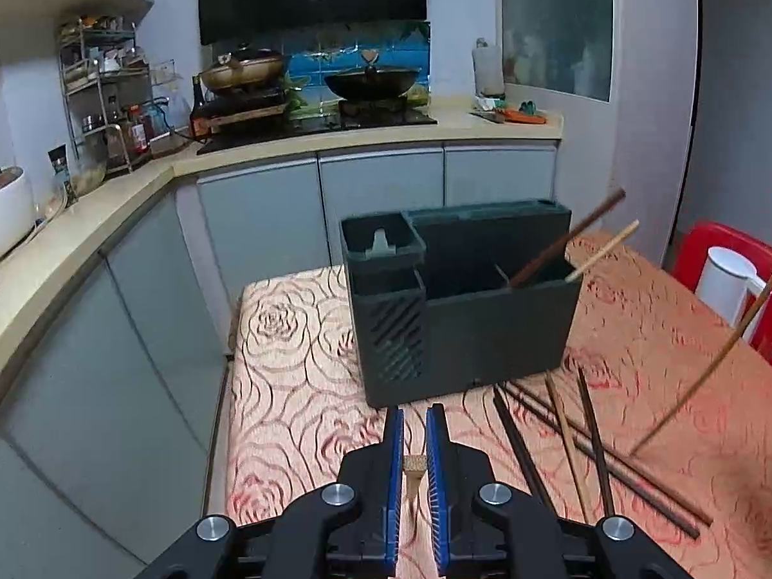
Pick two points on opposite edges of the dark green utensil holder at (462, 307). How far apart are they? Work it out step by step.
Actual size ≈ 17.3 cm
Edge pixels: (453, 206), (480, 387)
Size in the image = √((480 - 453)² + (387 - 206)²) = 183 px
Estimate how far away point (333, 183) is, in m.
1.073
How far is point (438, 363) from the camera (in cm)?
35.1
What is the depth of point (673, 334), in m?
0.438
